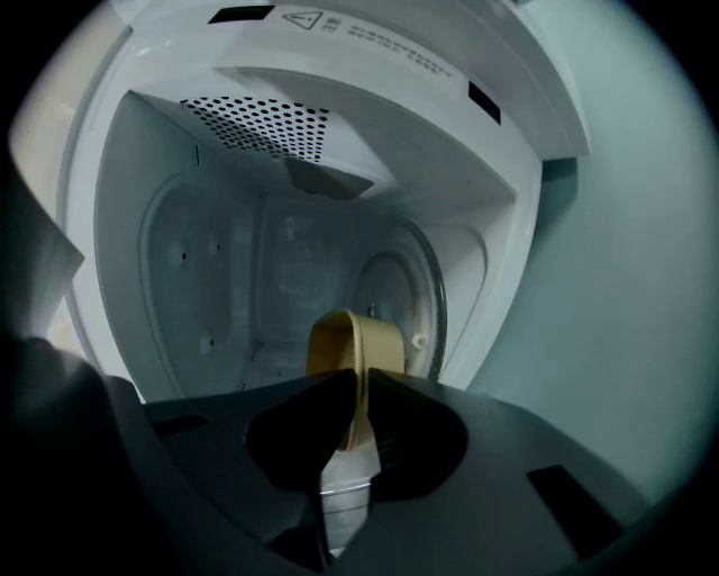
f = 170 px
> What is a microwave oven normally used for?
It is normally used for heating or cooking food quickly.
> Find the depth of the microwave near (282, 260). No need to be exact. Reply in plain English.
That's 0.27 m.
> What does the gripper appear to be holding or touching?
It appears to be gripping the edge of a yellowish, open container.
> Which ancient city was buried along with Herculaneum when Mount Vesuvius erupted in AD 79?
The Roman city of Pompeii was buried in that eruption.
> Would you say pixel (349, 372) sits under 0.13 m away from the camera?
Yes.
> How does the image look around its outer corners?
The corners are dark, giving the picture a rounded, vignetted look.
> Camera-to-pixel (256, 370) range? No need to be exact. Reply in plain English.
0.25 m or so.
